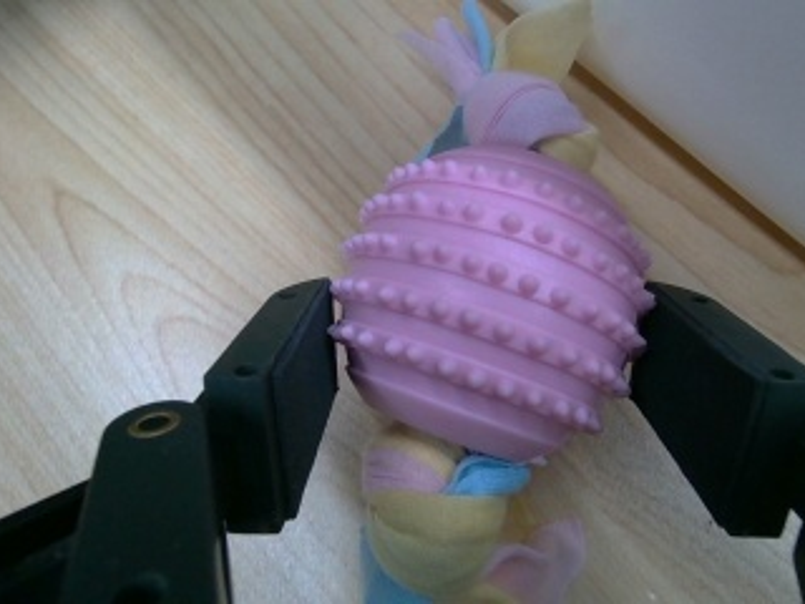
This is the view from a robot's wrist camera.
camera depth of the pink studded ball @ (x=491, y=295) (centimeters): 7.0
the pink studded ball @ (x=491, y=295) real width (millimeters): 45
